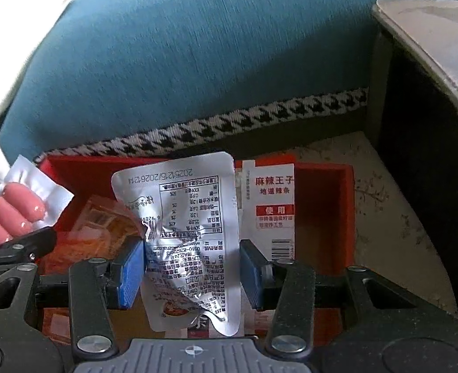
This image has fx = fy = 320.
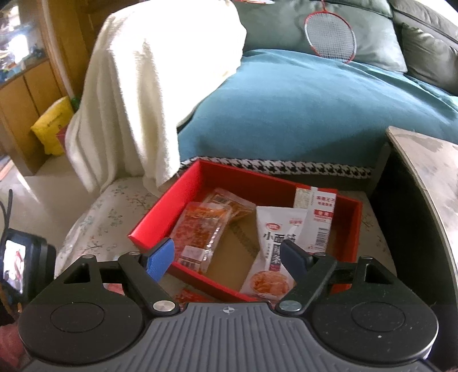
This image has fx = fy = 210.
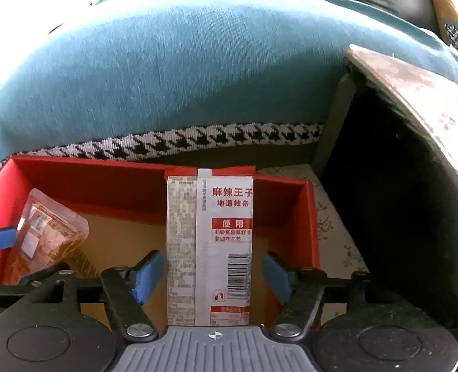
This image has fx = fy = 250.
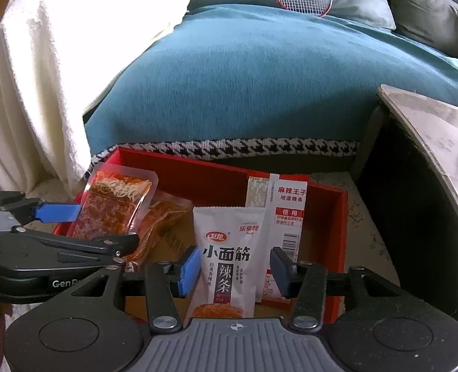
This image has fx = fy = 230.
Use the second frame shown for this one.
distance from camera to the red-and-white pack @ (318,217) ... 279 millimeters
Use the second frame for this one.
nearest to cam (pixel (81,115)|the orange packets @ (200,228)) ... The orange packets @ (200,228)
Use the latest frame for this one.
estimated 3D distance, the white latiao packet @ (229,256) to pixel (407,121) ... 220 millimeters
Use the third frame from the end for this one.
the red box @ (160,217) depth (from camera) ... 322 millimeters
